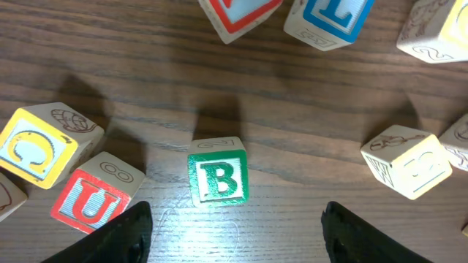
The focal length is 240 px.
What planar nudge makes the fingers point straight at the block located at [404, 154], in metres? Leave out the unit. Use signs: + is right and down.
[0.09, 0.00]
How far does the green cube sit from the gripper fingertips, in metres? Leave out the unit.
0.03
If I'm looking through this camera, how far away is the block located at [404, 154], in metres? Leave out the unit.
0.13
